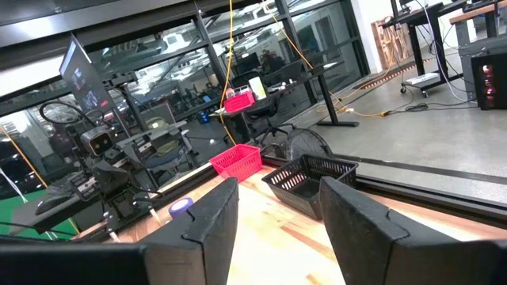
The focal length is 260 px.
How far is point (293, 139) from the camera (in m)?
1.877
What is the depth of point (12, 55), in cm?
279.4
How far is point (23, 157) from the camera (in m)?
3.071
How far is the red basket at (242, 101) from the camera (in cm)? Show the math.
Actual span ≈ 31.3 cm
Opposite edges: (224, 107), (253, 97)
Span in pixels = √((253 − 224)² + (107 − 97)²) = 31 px
Distance = focal length × actual span / span in pixels = 260 × 31.3 / 31 = 262.5 cm
